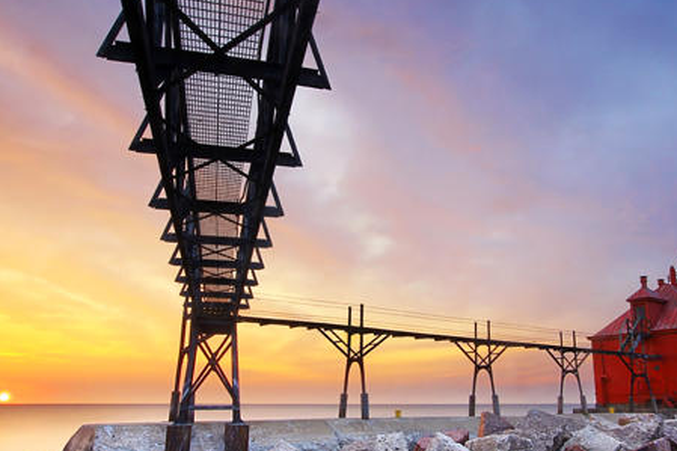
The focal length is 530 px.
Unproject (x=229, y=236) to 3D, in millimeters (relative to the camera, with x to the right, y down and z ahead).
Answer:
(-2194, 242, 11389)

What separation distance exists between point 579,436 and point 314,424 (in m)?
8.23

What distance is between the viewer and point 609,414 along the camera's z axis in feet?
78.8

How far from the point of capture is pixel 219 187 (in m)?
9.37

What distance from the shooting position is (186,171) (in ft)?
25.9

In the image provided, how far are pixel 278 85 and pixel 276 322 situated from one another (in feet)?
44.8

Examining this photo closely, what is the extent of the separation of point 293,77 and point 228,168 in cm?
313

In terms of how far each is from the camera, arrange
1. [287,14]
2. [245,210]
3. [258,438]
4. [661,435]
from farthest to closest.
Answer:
1. [661,435]
2. [258,438]
3. [245,210]
4. [287,14]

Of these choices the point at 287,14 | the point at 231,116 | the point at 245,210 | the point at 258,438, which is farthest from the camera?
the point at 258,438

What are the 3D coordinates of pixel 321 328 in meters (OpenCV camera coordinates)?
(-0.51, 3.63, 18.77)

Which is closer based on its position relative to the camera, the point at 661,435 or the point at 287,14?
the point at 287,14

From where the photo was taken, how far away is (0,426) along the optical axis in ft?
223

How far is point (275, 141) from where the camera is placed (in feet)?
21.0

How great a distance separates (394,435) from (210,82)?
28.5 ft

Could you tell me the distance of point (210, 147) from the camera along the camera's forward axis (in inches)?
299

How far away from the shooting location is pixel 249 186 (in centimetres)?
916

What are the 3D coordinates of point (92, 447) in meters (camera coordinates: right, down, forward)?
(-5.76, 5.30, 13.18)

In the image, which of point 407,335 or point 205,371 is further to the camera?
point 407,335

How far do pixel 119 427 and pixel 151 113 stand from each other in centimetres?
1096

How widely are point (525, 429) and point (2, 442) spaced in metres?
38.9

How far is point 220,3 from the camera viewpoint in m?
5.35

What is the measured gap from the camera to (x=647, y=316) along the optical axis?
29.8 m

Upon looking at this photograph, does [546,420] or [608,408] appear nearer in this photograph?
[546,420]
